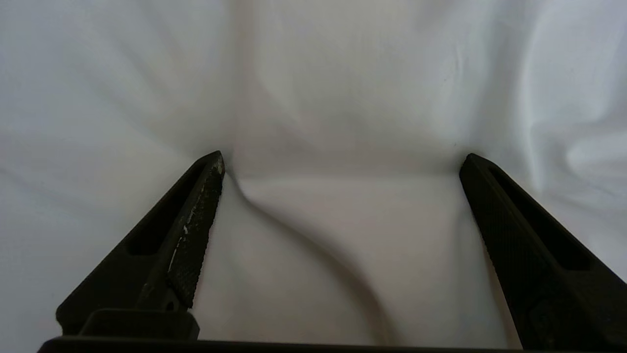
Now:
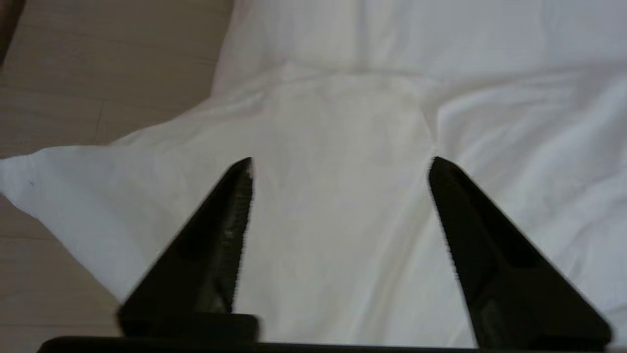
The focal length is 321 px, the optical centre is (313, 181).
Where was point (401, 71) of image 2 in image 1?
out of view
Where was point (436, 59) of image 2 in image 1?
out of view
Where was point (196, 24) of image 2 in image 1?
out of view
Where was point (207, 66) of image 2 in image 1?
out of view
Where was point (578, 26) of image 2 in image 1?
out of view
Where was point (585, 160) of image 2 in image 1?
out of view
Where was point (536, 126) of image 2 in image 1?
out of view
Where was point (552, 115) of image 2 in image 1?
out of view
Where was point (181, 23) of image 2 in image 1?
out of view
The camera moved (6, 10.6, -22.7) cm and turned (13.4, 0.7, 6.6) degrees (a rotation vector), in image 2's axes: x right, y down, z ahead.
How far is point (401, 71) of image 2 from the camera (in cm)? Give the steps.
Same point in image 1: out of view, so can't triangulate
Estimated depth: about 39.5 cm
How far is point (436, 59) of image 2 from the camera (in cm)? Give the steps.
Same point in image 1: out of view, so can't triangulate
Estimated depth: about 39.8 cm
